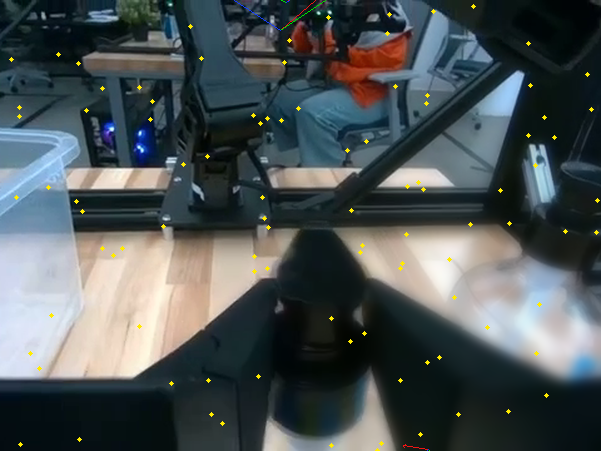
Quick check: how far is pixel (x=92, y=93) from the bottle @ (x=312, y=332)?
185.4 inches
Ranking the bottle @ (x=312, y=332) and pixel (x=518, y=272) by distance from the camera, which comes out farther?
Pixel (x=518, y=272)
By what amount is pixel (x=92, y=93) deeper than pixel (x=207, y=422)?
157.9 inches
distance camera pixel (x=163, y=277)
15.4 inches
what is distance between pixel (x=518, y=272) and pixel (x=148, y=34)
80.7 inches
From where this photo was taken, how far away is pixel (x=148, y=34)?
72.7 inches
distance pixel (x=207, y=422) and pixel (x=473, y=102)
18.2 inches
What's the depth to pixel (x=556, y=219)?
6.8 inches
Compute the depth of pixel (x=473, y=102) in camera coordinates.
17.2 inches
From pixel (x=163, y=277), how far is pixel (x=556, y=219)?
13.0 inches
